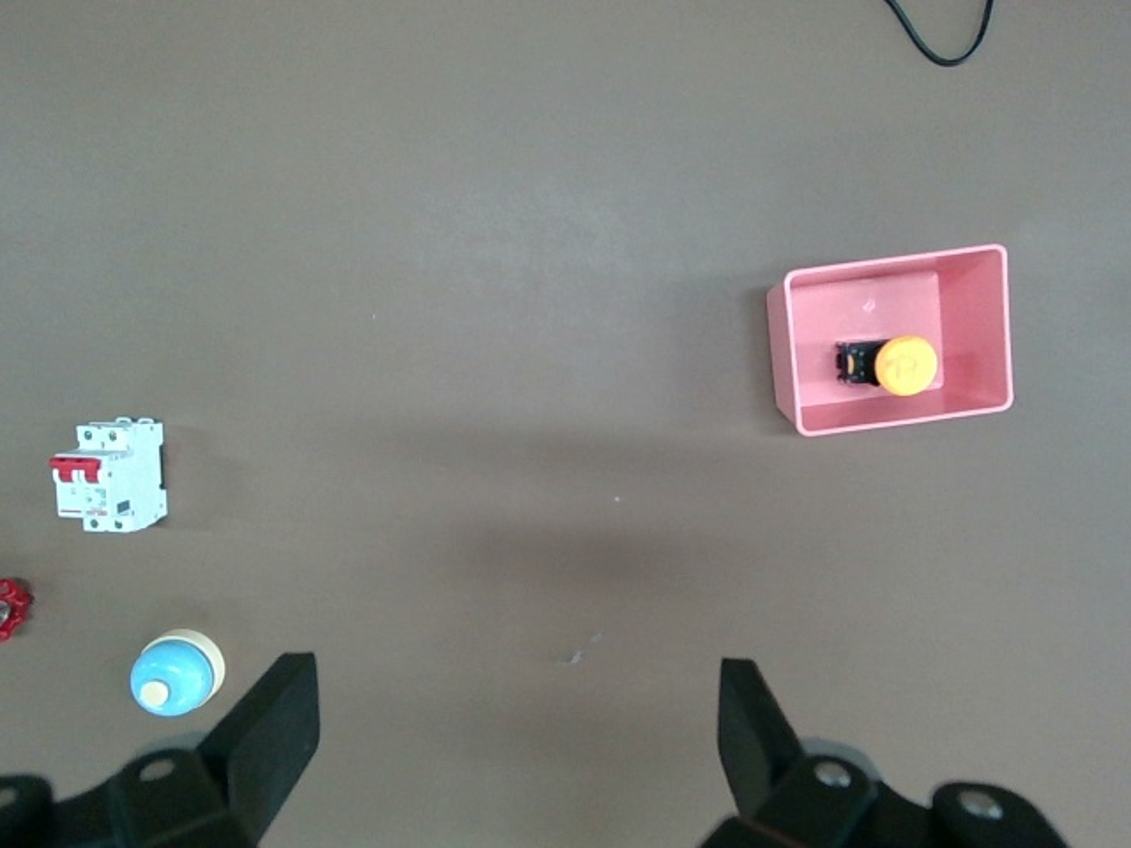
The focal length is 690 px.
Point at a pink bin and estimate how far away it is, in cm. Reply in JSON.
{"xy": [948, 295], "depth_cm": 49.5}
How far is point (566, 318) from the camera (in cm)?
51.1
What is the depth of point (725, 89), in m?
0.488
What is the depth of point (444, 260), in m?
0.505
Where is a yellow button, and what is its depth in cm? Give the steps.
Location: (905, 361)
Edges: (875, 365), (937, 365)
Span in the image = 937 - 875 = 62 px
Real span ≈ 3.9 cm
Depth = focal length × real span / span in the image = 690 × 3.9 / 62 = 43.4 cm
